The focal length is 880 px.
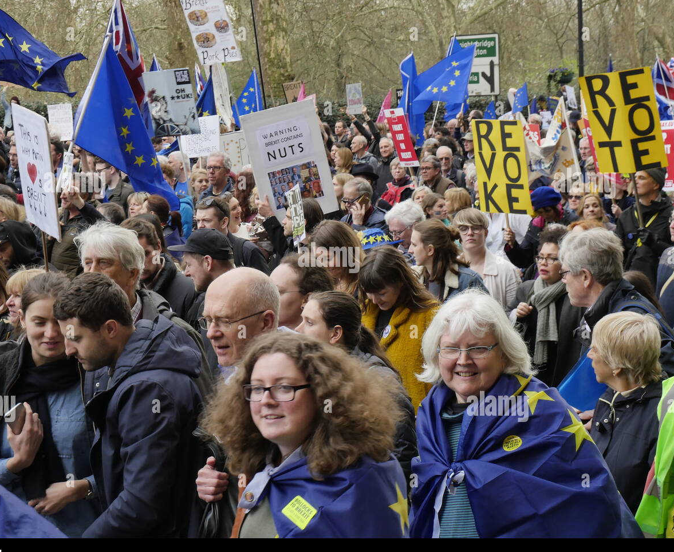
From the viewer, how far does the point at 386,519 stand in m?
2.48

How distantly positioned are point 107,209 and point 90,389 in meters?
4.13

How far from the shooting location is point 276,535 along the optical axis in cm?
248

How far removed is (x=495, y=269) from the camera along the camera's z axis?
628 centimetres

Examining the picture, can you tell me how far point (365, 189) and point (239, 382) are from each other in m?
5.33

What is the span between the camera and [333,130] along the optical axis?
85.4 ft

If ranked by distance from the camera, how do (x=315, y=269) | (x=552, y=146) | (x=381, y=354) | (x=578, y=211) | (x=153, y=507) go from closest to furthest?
(x=153, y=507)
(x=381, y=354)
(x=315, y=269)
(x=578, y=211)
(x=552, y=146)

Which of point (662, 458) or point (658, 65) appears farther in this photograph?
point (658, 65)

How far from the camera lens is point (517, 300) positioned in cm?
596

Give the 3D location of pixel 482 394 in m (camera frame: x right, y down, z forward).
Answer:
(0.51, 0.42, 3.11)

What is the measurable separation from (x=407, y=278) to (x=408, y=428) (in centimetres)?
131

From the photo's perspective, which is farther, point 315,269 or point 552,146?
point 552,146

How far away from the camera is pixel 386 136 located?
15213 mm

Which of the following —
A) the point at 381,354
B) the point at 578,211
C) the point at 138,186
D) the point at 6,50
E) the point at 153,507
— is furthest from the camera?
the point at 6,50

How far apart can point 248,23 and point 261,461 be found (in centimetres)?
2700

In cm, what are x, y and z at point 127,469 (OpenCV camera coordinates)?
(-71, 65, 299)

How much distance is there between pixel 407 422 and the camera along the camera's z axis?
133 inches

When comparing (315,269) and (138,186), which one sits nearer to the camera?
(315,269)

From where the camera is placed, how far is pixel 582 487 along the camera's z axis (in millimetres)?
2893

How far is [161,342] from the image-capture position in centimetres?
321

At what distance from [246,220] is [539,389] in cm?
645

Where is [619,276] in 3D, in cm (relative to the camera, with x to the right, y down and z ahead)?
(151, 0, 475)

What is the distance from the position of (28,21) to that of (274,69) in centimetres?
881
